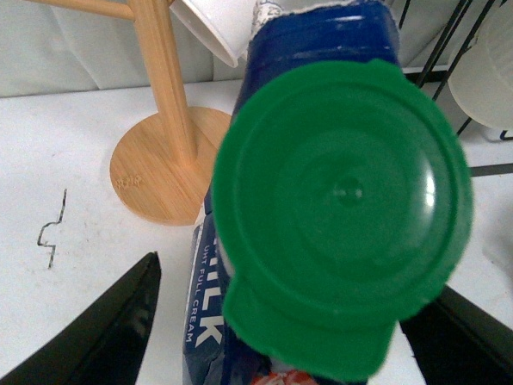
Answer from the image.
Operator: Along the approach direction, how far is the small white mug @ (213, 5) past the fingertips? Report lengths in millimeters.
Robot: 129 mm.
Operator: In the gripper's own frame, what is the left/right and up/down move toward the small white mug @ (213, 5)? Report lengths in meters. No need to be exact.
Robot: Left 0.02 m, up 0.06 m.
